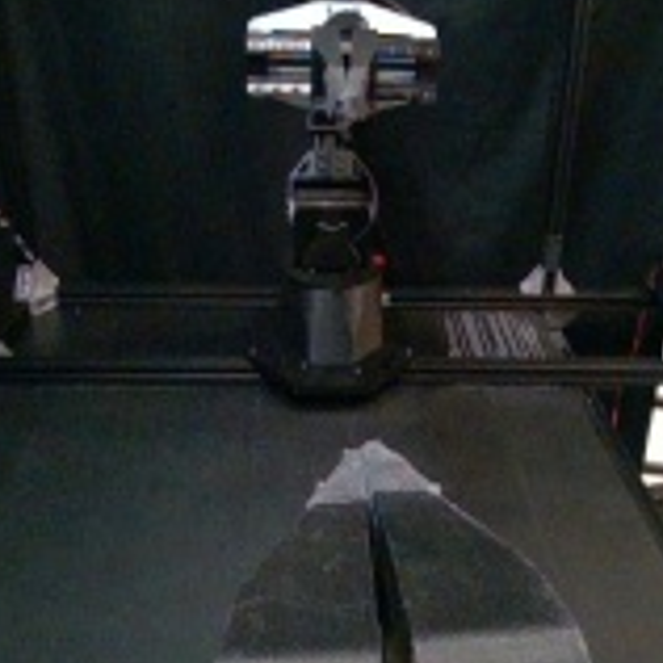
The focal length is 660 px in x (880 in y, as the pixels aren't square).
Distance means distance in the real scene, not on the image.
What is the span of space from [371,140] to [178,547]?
53.1 cm

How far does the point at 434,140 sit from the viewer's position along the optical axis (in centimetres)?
94.2

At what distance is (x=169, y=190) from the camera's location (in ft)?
3.135

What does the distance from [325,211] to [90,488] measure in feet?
1.086

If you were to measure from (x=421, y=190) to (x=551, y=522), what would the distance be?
17.81 inches

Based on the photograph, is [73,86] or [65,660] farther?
[73,86]

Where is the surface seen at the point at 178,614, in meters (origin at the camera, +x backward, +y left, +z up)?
(-0.536, 0.127, -0.176)

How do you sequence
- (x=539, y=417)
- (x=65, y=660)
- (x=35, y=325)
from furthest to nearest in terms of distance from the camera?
(x=35, y=325) → (x=539, y=417) → (x=65, y=660)

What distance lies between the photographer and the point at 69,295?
0.962 meters

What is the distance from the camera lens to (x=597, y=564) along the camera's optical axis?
585 mm

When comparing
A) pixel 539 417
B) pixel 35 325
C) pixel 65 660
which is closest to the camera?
pixel 65 660

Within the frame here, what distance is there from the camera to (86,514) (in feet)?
2.049

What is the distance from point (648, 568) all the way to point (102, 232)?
2.570 ft

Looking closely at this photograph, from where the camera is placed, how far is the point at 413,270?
3.266ft

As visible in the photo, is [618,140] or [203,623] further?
[618,140]

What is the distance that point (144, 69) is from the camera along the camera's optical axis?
90.7cm

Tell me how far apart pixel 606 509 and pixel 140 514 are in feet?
1.494

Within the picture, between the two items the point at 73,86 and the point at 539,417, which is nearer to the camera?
the point at 539,417

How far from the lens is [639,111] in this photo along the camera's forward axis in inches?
36.70

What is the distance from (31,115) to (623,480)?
82.7 cm

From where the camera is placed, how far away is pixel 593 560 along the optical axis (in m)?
0.588

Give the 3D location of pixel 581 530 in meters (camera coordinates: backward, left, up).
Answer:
(-0.618, -0.238, -0.143)

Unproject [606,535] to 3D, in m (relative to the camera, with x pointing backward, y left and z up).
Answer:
(-0.613, -0.261, -0.145)
